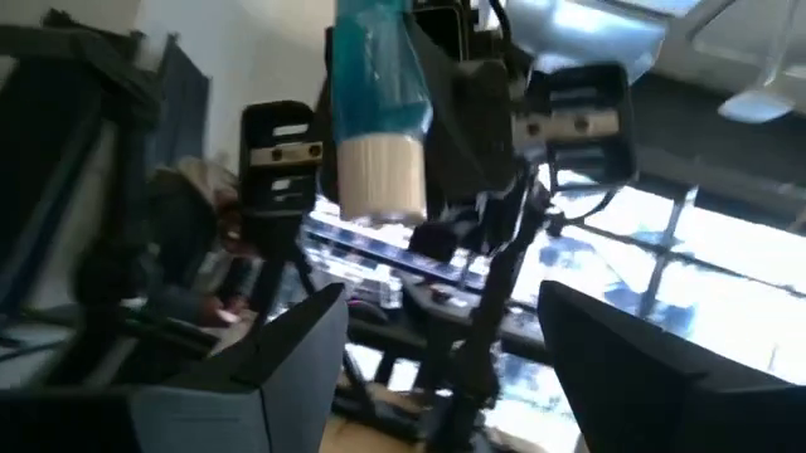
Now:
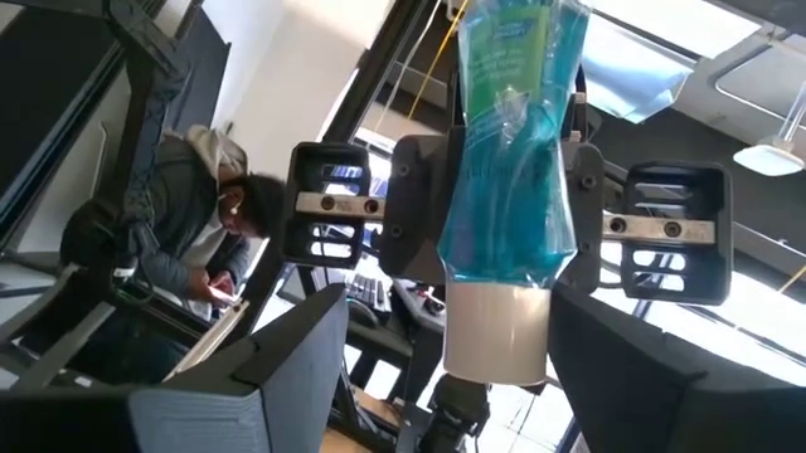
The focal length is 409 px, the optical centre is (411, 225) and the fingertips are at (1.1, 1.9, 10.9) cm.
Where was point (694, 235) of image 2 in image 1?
[601, 127]
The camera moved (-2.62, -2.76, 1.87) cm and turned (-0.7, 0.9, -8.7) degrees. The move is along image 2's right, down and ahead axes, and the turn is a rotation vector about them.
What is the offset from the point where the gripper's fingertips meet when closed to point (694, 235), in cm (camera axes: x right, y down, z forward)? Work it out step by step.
Same point in image 1: (601, 127)
Lens distortion: small
Corrected for the turn = (601, 127) rotated by (0.7, -0.9, 8.7) degrees = (607, 152)
Shift in x = 607 - 694 = -87 px
Pixels from centre = 607 - 411 = 196 px
Depth = (focal length × move right - pixels from centre × move ahead) / shift = (409 × (-2.62) - 196 × 1.87) / (-87) = (-1071.58 - 366.52) / (-87) = -1438.1 / (-87) = 16.5 cm
Right of the camera = (x - centre x) × depth / focal length = (694 - 411) × 16.5 / 409 = 11.4 cm
Down from the camera = (y - centre y) × depth / focal length = (235 - 225) × 16.5 / 409 = 0.4 cm
From the fingertips = (right, down, depth) - fingertips = (11.4, 0.4, 16.5) - (1.1, 1.9, 10.9) = (10.3, -1.5, 5.6) cm
Between the fingers? no
